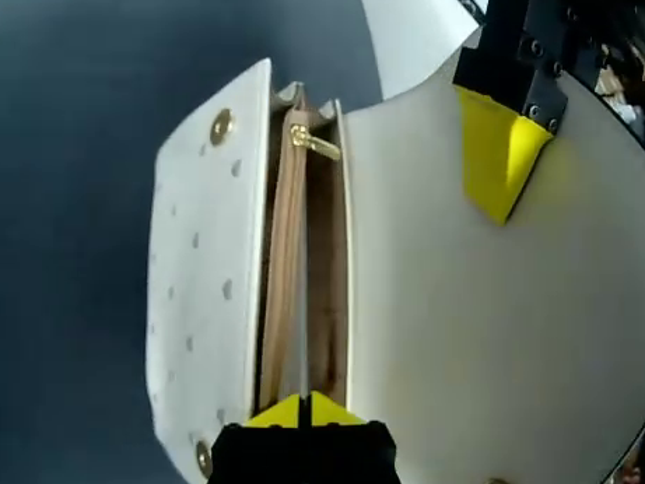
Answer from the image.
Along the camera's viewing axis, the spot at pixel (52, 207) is 0.143 m out.
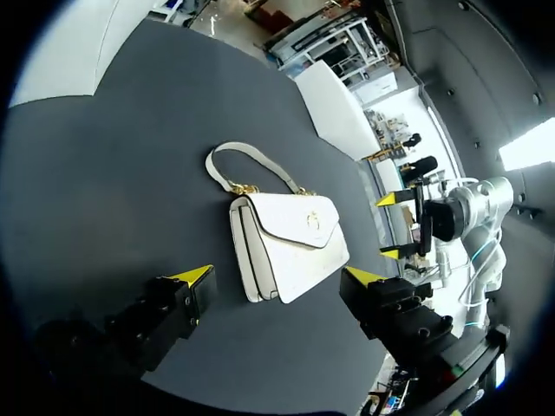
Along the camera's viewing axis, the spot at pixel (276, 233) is 0.209 m out.
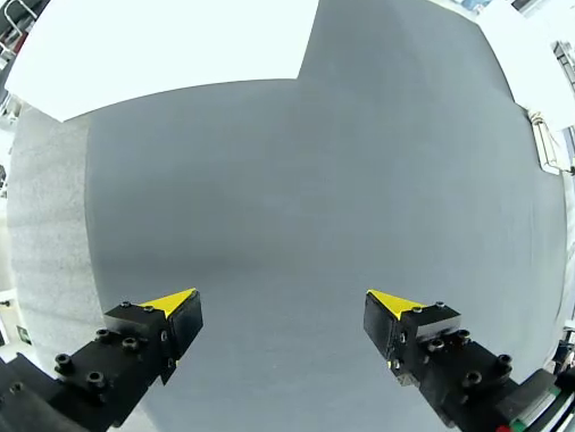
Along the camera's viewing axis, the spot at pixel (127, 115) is 0.252 m out.
